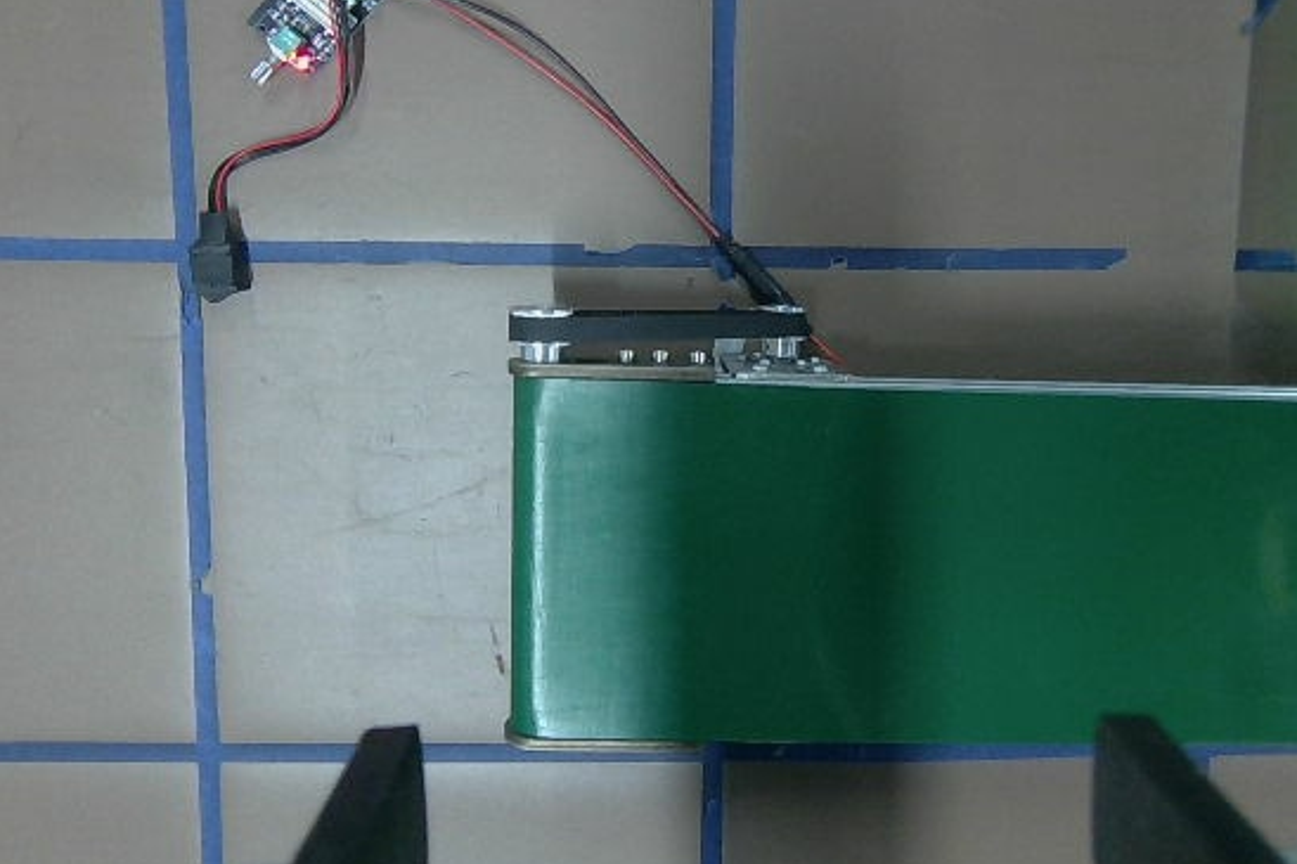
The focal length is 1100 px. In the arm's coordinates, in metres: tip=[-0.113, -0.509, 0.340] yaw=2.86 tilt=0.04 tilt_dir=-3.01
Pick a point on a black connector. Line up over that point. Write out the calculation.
Black connector: pixel (218, 254)
Where the gripper would land: (673, 433)
Error right in the picture ≈ -0.193 m
Error up in the picture ≈ 0.074 m
Picture right, in the arm's axes = (cos(yaw), sin(yaw)) = (cos(2.86), sin(2.86)) = (-0.961, 0.278)
Picture up, in the arm's axes = (-sin(yaw), cos(yaw)) = (-0.278, -0.961)
Move = error right × picture right + error up × picture up = -0.193 × (-0.961, 0.278) + 0.074 × (-0.278, -0.961) = (0.165, -0.125) m
Target = tip + move = (-0.113, -0.509) + (0.165, -0.125) = (0.052, -0.634) m
Length of the move = √(0.165² + (-0.125)²) = 0.207 m
Lined up before the move (within 0.02 m)? 0.207 ≥ 0.02, so no
